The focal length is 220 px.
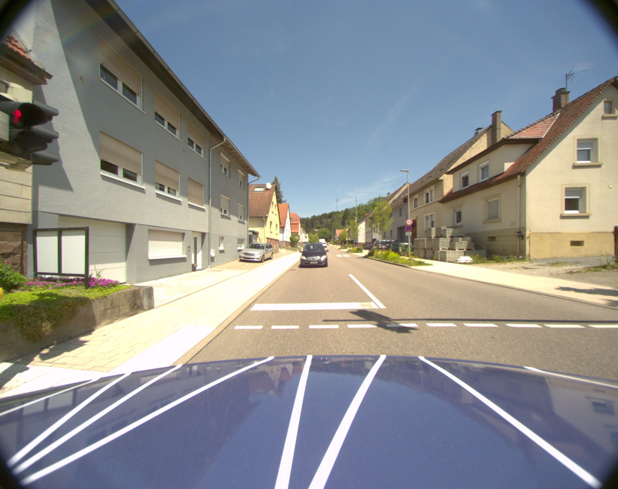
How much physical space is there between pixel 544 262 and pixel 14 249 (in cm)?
2044

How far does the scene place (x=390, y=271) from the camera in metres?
12.4

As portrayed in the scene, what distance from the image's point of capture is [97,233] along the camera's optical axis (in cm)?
668

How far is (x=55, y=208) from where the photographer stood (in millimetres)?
5277

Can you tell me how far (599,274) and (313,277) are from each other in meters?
11.1

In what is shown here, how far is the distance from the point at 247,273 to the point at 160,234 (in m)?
4.41

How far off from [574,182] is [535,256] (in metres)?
4.52

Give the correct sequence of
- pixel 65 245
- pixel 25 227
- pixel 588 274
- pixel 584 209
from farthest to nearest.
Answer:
pixel 584 209 → pixel 588 274 → pixel 25 227 → pixel 65 245

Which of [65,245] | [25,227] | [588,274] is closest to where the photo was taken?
[65,245]

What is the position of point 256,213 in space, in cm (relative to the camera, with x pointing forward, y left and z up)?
(2634, 649, 410)

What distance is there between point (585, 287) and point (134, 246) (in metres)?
15.3

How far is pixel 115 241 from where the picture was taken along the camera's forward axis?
7.24 metres

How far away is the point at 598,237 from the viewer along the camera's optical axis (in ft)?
38.8

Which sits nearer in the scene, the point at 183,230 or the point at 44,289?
the point at 44,289

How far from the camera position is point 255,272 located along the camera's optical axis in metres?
12.3

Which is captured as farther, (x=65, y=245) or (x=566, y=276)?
(x=566, y=276)

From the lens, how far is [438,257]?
1580cm

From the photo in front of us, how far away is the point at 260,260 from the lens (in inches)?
623

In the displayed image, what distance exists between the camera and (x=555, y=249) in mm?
12062

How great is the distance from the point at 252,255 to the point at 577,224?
63.5 ft

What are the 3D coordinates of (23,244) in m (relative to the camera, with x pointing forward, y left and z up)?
(4.72, 6.24, 0.04)

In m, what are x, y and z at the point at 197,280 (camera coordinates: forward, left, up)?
(9.45, 4.90, -1.46)

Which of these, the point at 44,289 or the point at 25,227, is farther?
the point at 25,227
